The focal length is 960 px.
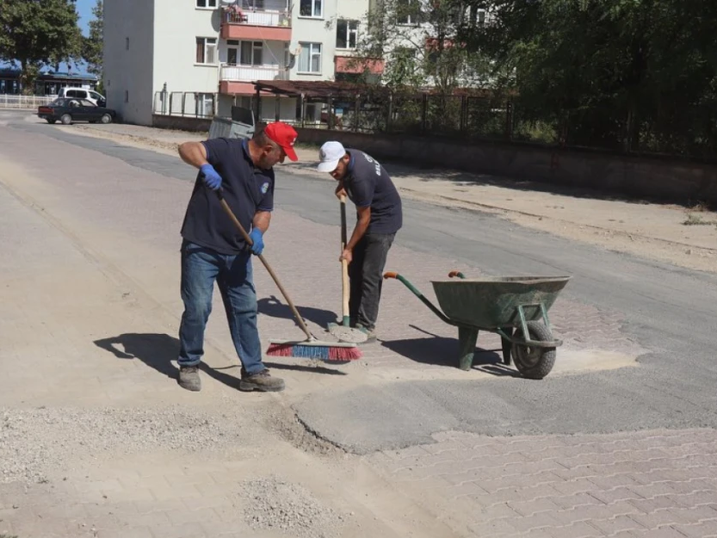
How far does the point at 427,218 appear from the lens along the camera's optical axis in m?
16.2

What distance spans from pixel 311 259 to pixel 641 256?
4645mm

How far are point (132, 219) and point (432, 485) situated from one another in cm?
1011

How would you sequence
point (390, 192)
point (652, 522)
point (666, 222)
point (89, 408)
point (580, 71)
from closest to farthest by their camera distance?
point (652, 522) < point (89, 408) < point (390, 192) < point (666, 222) < point (580, 71)

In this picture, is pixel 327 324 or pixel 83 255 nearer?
pixel 327 324

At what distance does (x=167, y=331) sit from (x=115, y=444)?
2629 millimetres

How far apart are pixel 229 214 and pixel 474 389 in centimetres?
205

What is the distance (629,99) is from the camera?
70.6 ft

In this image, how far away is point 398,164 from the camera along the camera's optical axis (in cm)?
2832

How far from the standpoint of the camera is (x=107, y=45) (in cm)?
6379

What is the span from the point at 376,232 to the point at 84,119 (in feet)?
158

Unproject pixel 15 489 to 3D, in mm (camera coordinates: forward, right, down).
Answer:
(4418, -1596, 1027)

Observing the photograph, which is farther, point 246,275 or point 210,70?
point 210,70

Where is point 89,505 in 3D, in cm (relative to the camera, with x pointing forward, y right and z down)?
(432, -122, 107)

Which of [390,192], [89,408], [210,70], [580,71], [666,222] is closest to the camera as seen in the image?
[89,408]

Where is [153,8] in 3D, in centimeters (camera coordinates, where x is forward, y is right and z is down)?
(5360, -1151, -1466)

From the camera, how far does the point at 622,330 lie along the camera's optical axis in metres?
8.40

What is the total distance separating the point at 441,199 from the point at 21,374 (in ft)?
47.0

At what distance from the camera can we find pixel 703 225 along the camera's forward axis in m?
16.3

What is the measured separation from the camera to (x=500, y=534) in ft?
14.1

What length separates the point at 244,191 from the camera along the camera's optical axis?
6.00 meters

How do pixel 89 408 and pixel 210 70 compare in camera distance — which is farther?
pixel 210 70

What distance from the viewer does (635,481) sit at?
495 cm
